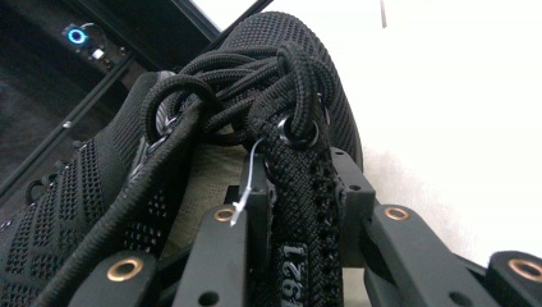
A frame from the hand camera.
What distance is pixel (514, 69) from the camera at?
The depth is 14.3 inches.
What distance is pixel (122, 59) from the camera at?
The depth is 53.3 inches.
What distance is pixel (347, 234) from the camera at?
The depth is 3.2 inches.
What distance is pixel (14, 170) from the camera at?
The depth is 38.1 inches.
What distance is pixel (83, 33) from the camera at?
The depth is 49.5 inches.
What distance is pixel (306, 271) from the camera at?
The depth is 3.1 inches.
